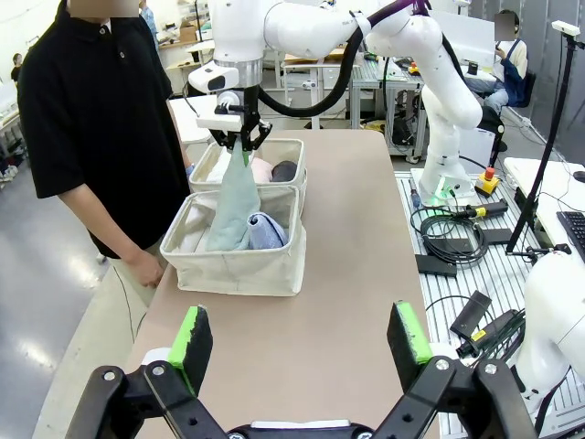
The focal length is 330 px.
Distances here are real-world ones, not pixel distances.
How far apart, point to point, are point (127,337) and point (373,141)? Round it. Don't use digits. One hundred fifty-eight centimetres.
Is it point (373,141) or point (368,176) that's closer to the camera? Point (368,176).
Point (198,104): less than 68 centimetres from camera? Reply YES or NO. NO.
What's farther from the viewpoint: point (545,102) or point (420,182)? Point (545,102).
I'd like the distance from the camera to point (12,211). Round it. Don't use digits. Two hundred seventy-one centimetres.
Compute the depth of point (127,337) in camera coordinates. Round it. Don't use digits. One hundred fifty-nine centimetres.
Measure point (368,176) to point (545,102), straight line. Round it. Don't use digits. Three hundred fifty-five centimetres.
